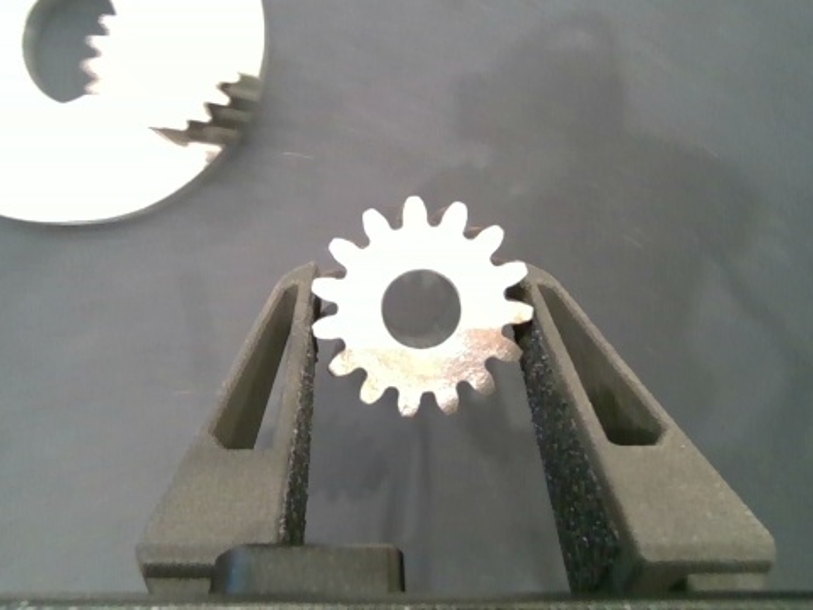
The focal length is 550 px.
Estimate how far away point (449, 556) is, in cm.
19.5
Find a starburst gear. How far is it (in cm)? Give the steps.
Pixel: (419, 246)
Edge pixels: (363, 368), (495, 227)
Size in pixels = √((495 - 363)² + (368 - 227)²) = 193 px
Physical size ≈ 3.6 cm
Depth = focal length × physical size / size in pixels = 550 × 3.6 / 193 = 10.3 cm
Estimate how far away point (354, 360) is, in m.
0.10
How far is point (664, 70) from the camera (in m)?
0.20
